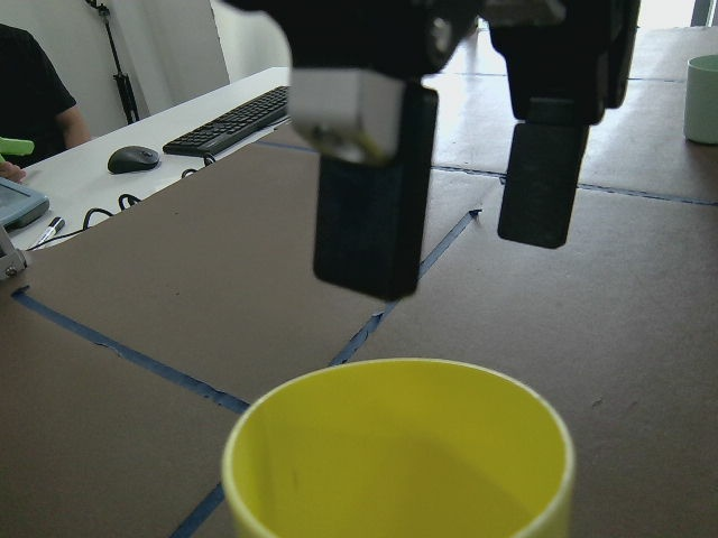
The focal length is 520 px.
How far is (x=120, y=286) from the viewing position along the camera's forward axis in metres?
0.503

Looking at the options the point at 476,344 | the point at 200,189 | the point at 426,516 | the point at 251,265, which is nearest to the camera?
the point at 426,516

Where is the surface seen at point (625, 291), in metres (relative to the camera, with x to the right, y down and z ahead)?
(0.203, 0.015, 0.398)

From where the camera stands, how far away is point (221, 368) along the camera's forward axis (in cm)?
38.8

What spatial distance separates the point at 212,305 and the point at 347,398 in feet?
1.105

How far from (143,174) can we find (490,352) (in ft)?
2.916

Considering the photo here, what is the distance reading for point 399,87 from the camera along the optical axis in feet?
0.343

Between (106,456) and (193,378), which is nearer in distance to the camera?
(106,456)

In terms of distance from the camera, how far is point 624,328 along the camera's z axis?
36.5cm

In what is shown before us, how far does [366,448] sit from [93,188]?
1.017 meters

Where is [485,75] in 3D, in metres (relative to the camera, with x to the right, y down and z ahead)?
(0.228, -0.357, 0.948)

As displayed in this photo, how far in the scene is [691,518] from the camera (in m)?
0.251

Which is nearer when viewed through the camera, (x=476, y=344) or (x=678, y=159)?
(x=476, y=344)

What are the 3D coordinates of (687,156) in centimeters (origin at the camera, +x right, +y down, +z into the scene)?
(36.1, -12.8, 57.3)

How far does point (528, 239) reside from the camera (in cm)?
17.2

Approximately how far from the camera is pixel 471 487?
141 mm

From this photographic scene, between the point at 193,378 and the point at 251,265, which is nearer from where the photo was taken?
the point at 193,378

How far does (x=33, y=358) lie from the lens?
0.427 m

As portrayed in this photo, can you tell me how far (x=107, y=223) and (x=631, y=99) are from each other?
0.728m

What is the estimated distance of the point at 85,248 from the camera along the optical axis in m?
0.581

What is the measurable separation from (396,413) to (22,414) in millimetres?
345

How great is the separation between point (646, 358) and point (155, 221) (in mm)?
523

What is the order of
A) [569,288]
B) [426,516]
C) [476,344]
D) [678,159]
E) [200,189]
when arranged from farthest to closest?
1. [200,189]
2. [678,159]
3. [569,288]
4. [476,344]
5. [426,516]
